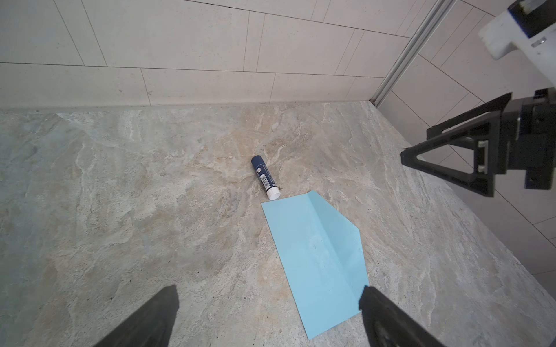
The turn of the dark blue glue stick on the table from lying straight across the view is 61°.
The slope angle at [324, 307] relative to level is 0°.
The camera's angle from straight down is 42°.
